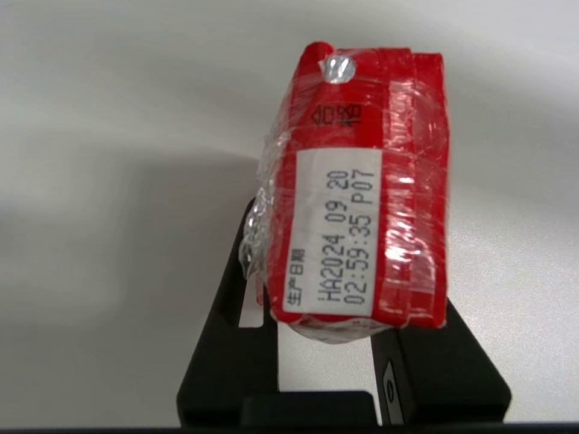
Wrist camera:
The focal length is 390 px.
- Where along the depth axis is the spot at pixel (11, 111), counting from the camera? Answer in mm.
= 148
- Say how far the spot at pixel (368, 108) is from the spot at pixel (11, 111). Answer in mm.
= 145
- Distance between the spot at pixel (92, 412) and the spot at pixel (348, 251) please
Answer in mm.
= 118
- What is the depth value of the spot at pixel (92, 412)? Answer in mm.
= 130
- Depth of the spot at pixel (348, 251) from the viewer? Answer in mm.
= 66
